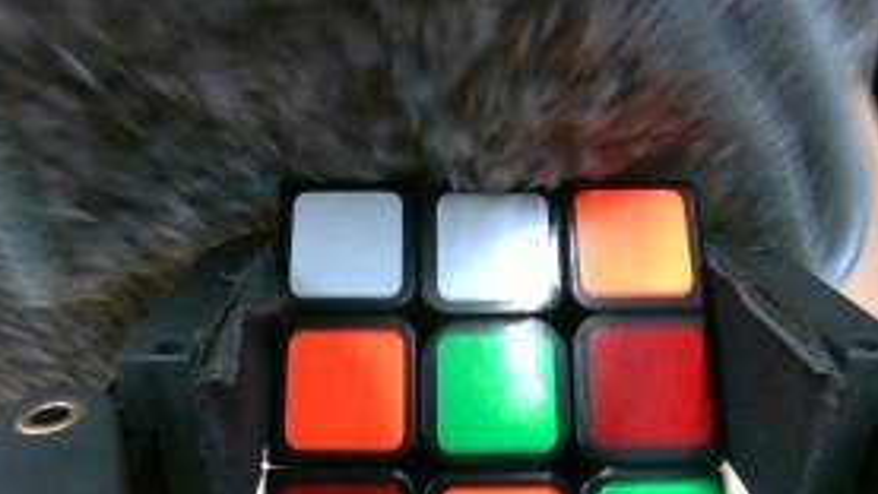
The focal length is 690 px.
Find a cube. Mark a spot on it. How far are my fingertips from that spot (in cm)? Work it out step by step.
Where the fingertips would meet: pixel (503, 337), depth ≈ 11.2 cm
Cube: pixel (499, 400), depth ≈ 9.4 cm
Forward = object depth − fingertip depth = 9.4 − 11.2 = -1.8 cm
Right of the fingertips ≈ -0.2 cm
Down from the fingertips ≈ 0.8 cm
Total distance = √(forward² + right² + down²) = √((-1.8)² + (-0.2)² + 0.8²) = 2.0 cm
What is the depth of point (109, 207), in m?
0.111
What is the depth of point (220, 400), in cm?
7.7
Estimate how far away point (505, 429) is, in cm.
9.3
